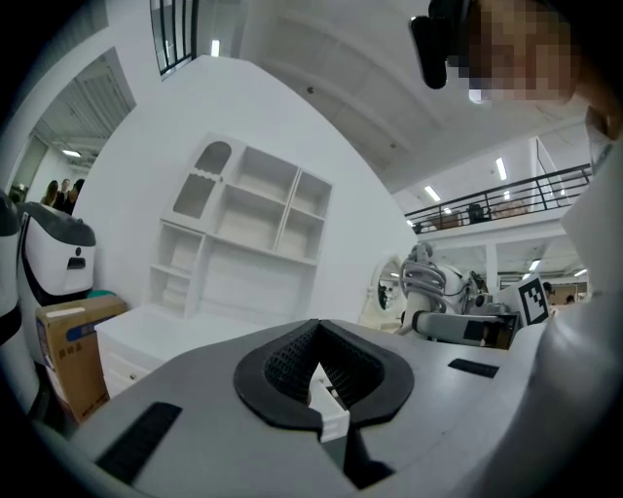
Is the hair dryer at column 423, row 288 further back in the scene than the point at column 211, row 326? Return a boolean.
false
